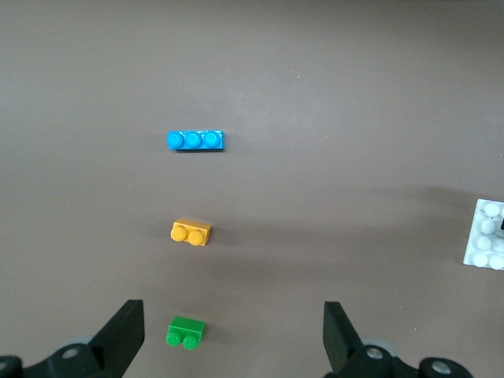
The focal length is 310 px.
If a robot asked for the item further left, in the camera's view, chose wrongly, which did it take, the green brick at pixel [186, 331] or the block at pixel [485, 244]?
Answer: The block.
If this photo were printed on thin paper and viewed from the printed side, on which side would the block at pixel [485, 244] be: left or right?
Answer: Right.
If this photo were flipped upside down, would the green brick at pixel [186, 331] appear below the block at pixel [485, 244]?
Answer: No.
